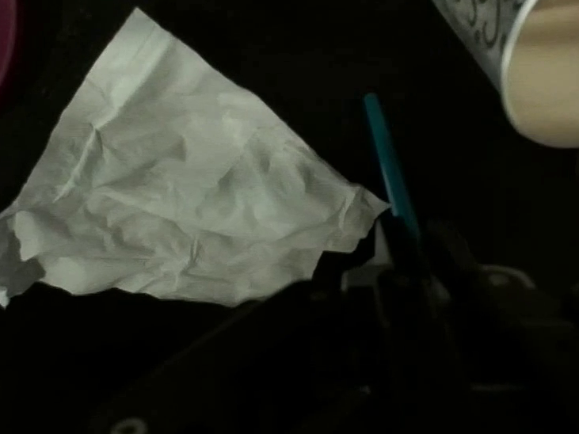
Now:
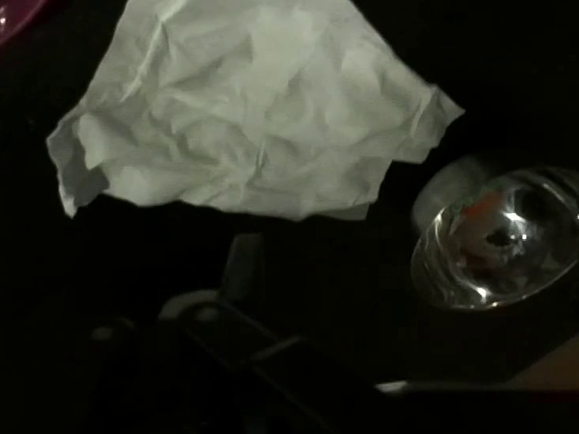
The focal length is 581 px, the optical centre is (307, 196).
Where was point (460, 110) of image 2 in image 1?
[386, 204]
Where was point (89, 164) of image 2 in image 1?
[24, 256]
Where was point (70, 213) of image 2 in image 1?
[3, 303]
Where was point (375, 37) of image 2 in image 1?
[299, 142]
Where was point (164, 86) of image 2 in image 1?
[98, 186]
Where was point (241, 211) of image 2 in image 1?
[177, 297]
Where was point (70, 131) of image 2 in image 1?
[6, 227]
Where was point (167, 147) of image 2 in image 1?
[102, 239]
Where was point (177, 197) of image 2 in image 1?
[112, 285]
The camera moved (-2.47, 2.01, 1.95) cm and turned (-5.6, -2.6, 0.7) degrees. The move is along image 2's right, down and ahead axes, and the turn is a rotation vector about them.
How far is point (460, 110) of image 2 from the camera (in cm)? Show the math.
Same point in image 1: (386, 204)
Lens distortion: small
With the camera's turn undone = (386, 204) rotated by (5.6, 2.6, -0.7) degrees = (413, 146)
Parallax in x = 413 - 460 = -47 px
Pixels from centre = 413 - 307 = 106 px
Depth = (focal length * move right - pixels from centre * move ahead) / parallax = (581 * (-2.47) - 106 * 1.95) / (-47) = (-1435.07 - 206.7) / (-47) = -1641.77 / (-47) = 34.9 cm
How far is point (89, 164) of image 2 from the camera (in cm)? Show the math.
Same point in image 1: (24, 256)
Lens distortion: small
With the camera's turn undone = (24, 256) rotated by (5.6, 2.6, -0.7) degrees = (58, 202)
Parallax in y = 202 - 164 = 38 px
Pixels from centre = 202 - 196 = 6 px
Depth = (focal length * move down - pixels from centre * move ahead) / parallax = (581 * 2.01 - 6 * 1.95) / 38 = (1167.81 - 11.7) / 38 = 1156.11 / 38 = 30.4 cm
